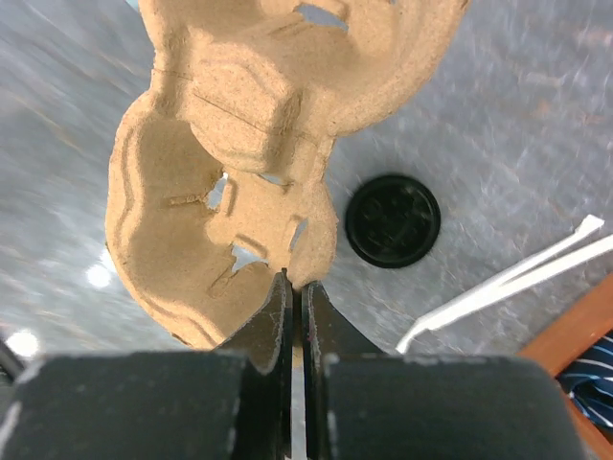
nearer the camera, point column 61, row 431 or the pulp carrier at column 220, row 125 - point column 61, row 431
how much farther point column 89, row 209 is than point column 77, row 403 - 34.2 cm
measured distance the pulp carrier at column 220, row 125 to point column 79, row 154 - 32.7 cm
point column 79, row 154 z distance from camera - 37.3 cm
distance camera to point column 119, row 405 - 3.2 cm
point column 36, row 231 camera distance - 37.4 cm
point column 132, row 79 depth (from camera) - 37.1 cm
